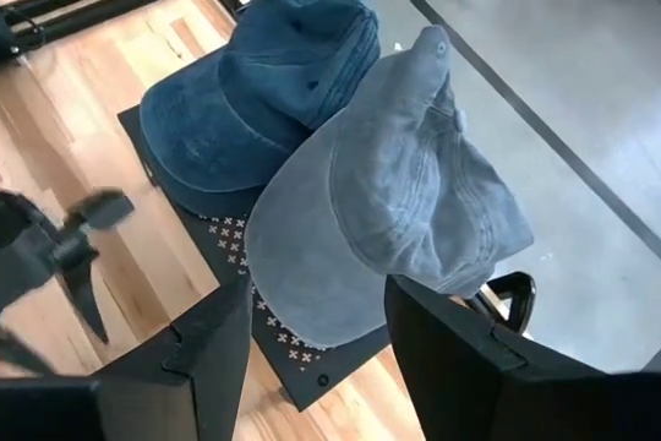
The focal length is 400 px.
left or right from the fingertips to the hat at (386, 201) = Right.
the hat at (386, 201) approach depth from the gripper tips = 0.146m.
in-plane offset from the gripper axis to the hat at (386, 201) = 0.052m right, then 0.021m down.
